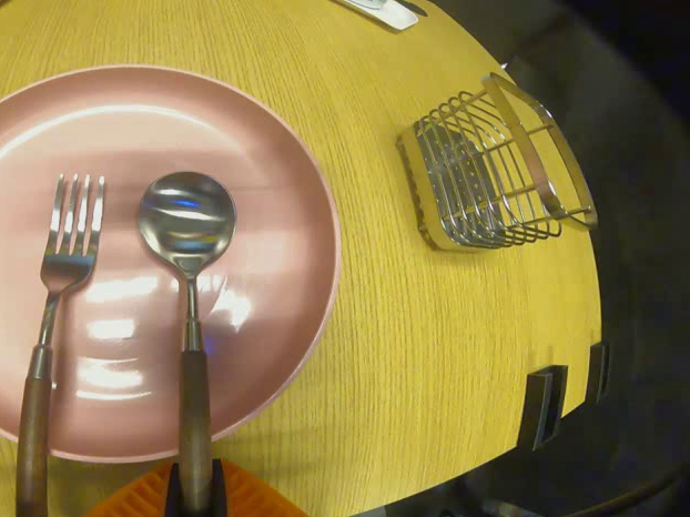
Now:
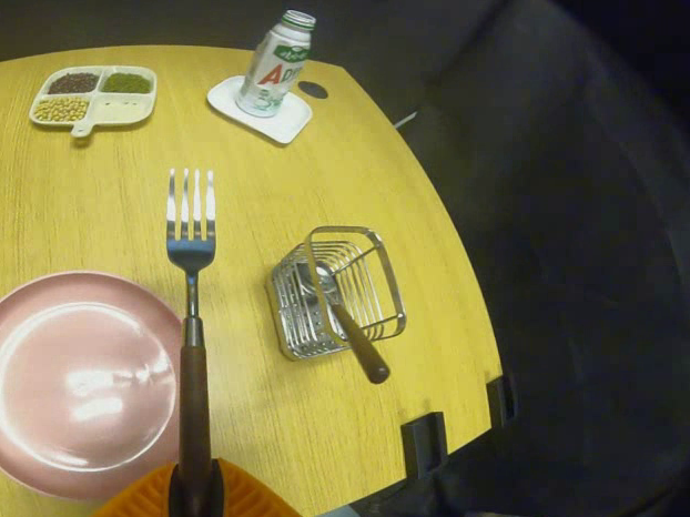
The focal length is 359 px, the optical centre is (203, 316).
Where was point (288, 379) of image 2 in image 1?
[428, 277]
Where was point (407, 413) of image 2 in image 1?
[535, 359]
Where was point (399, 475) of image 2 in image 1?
[513, 439]
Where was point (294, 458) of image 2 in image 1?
[422, 401]
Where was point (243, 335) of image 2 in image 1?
[373, 199]
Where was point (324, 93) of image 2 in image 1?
[423, 13]
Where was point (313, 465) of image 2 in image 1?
[440, 415]
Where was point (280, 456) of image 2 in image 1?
[406, 395]
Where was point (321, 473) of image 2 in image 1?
[446, 428]
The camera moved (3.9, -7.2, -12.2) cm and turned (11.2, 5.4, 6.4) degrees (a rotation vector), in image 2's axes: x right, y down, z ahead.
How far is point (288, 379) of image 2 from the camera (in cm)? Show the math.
In image 1: (428, 277)
Lens distortion: too large to triangulate
Estimated depth ≈ 32.5 cm
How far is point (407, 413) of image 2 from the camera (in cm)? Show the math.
In image 1: (535, 359)
Lens distortion: too large to triangulate
Estimated depth ≈ 33.9 cm
